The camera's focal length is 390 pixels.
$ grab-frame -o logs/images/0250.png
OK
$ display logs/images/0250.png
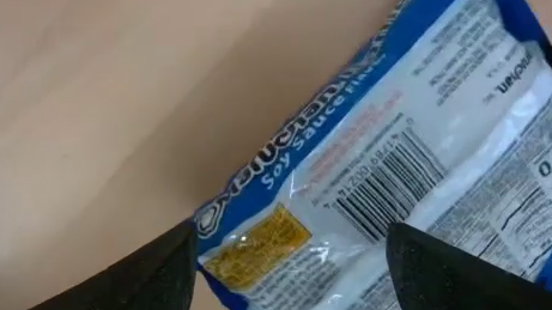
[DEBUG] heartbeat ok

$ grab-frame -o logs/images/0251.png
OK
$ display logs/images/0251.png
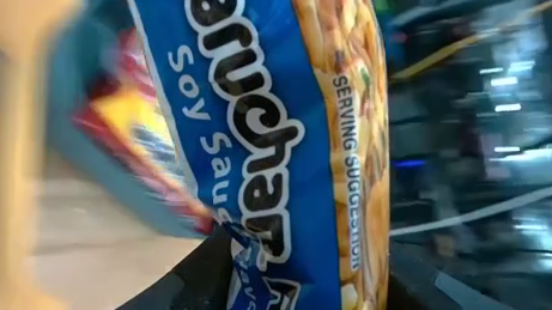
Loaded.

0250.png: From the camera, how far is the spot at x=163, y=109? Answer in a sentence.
The spot at x=163, y=109 appears at a camera distance of 13.5 cm.
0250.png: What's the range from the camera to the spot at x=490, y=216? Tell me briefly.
The spot at x=490, y=216 is at a depth of 12.7 cm.
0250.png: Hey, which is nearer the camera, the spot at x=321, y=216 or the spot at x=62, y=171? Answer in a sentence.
Measured from the camera, the closer of the spot at x=321, y=216 and the spot at x=62, y=171 is the spot at x=321, y=216.
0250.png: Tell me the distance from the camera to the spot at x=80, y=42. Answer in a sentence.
The camera is separated from the spot at x=80, y=42 by 12.7 cm.
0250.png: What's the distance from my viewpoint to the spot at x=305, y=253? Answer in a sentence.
The range from the camera to the spot at x=305, y=253 is 11.3 cm.
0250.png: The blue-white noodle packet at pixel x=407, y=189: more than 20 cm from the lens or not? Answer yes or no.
no
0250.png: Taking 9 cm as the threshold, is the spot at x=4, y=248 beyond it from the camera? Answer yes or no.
yes
